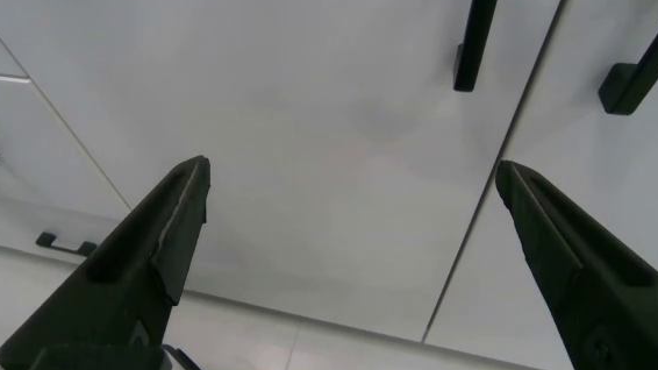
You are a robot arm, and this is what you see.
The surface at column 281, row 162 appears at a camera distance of 32.9 cm.
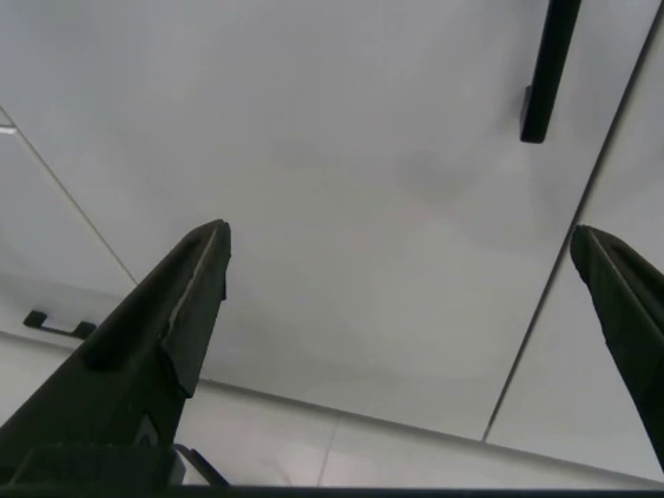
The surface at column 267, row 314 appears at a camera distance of 45.7 cm.
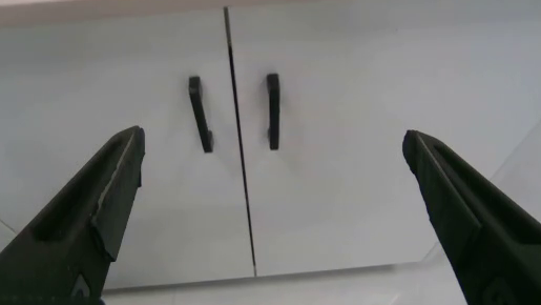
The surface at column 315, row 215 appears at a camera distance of 56.0 cm.
